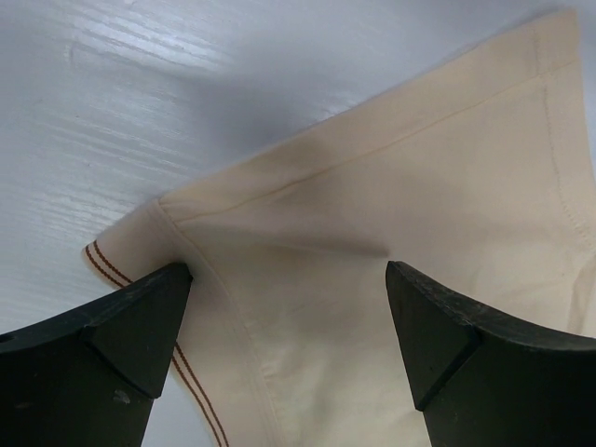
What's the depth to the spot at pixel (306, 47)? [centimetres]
Roughly 13.5cm from the viewpoint.
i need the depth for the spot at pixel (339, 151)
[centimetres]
Roughly 14.9cm.
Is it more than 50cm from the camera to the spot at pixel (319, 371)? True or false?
false
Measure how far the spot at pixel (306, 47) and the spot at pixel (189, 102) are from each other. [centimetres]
About 4.8cm.
